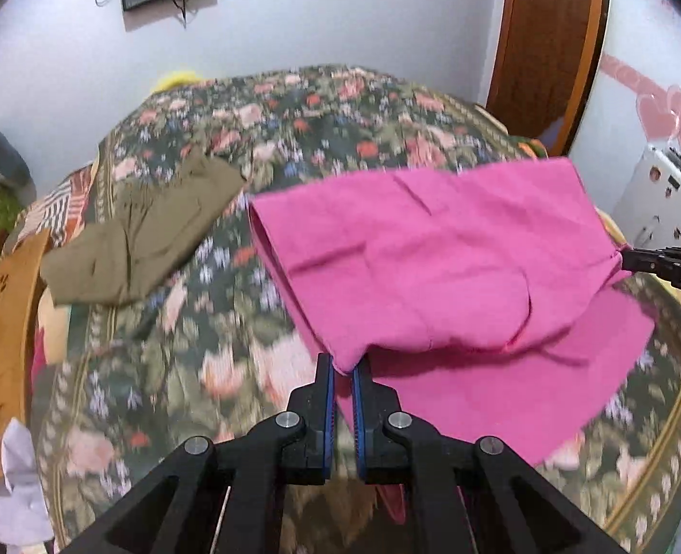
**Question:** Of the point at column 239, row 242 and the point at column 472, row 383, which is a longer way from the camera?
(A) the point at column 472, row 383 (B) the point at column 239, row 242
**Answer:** B

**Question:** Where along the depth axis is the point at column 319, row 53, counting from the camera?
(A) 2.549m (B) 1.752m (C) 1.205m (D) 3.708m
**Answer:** C

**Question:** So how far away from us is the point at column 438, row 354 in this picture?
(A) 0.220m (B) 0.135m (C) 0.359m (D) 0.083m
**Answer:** B

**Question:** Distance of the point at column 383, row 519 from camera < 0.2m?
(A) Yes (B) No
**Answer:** A

